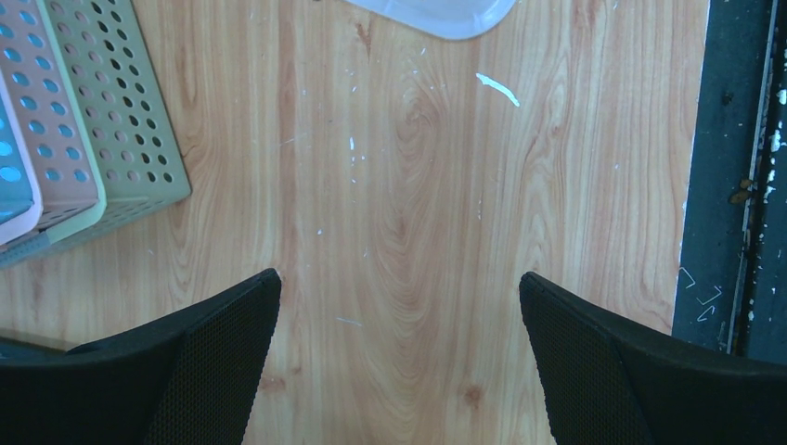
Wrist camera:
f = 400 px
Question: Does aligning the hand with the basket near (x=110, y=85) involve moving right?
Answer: Nope

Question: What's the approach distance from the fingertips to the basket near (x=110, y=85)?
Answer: Approx. 175 millimetres

